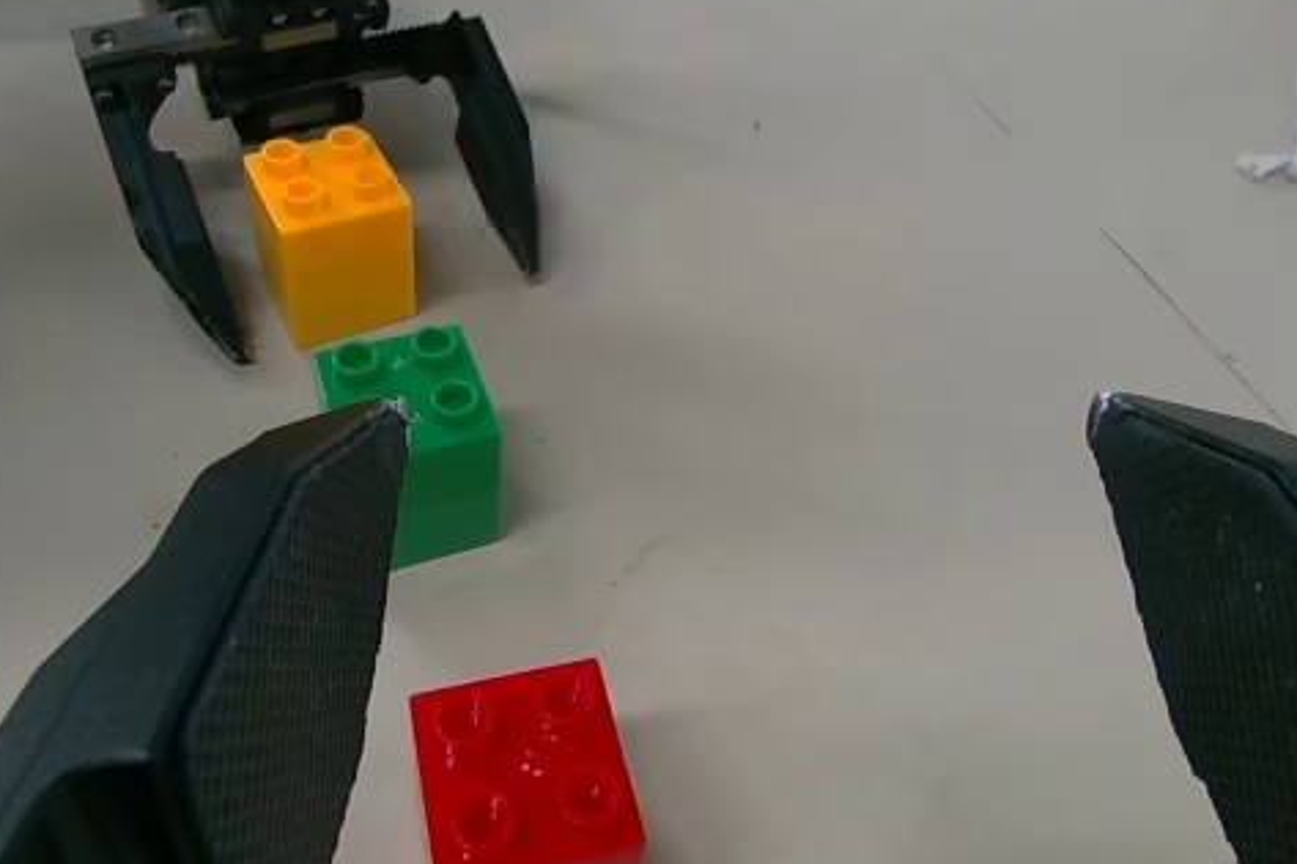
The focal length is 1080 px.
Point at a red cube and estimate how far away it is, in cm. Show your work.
Location: (522, 807)
Opposite edges: (426, 832), (635, 788)
Apparent size = √((635 − 426)² + (832 − 788)²) = 214 px
Actual size ≈ 3.2 cm
Distance from the camera = focal length × actual size / apparent size = 1080 × 3.2 / 214 = 16.1 cm
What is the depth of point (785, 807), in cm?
19.9
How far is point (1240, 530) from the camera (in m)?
0.077
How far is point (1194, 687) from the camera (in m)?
0.084
